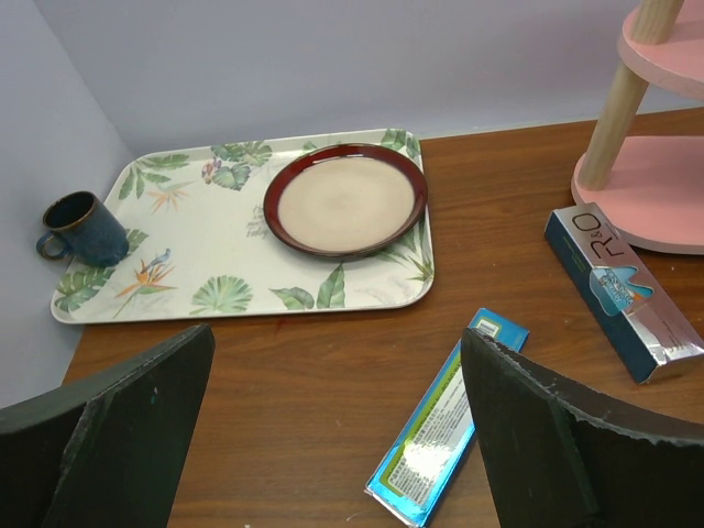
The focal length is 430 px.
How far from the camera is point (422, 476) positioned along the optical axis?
314 millimetres

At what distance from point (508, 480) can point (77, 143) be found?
662 mm

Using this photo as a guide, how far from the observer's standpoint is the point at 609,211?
462mm

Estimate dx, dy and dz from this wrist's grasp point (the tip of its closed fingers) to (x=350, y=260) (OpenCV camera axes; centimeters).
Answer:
(-0.2, -3.3, 34.6)

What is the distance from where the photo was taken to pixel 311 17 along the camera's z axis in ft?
1.741

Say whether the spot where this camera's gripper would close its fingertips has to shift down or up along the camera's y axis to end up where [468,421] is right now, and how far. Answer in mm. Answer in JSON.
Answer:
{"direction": "down", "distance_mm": 97}

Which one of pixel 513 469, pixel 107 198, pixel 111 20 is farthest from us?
pixel 107 198

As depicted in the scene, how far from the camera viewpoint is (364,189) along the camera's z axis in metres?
0.551

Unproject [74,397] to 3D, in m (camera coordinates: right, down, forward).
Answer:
(-0.056, 0.026, 0.084)

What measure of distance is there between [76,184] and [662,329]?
2.244 ft

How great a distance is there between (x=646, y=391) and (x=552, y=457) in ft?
1.200

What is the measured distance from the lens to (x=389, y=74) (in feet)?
1.927

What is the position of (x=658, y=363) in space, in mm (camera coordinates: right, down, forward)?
(243, 78, 345)

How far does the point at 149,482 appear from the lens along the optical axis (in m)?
0.102

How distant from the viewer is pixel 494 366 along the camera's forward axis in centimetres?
11.4

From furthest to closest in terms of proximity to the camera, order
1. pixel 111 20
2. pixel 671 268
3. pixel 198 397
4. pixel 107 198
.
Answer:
pixel 107 198, pixel 111 20, pixel 671 268, pixel 198 397

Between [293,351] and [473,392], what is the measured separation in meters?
0.325

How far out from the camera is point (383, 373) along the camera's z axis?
411 mm

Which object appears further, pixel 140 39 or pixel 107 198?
pixel 107 198

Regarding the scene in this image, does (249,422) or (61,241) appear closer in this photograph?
(249,422)

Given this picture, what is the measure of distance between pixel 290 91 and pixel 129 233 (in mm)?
297

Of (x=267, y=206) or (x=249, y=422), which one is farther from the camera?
(x=267, y=206)

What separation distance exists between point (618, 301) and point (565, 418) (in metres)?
0.363

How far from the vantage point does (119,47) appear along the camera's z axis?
1.830 ft

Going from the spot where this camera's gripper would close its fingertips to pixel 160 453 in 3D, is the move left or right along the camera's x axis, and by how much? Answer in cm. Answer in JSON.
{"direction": "left", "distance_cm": 4.2}

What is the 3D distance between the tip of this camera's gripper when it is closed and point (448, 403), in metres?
0.229

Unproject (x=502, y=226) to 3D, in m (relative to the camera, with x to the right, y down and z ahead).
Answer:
(0.169, -0.049, 0.507)
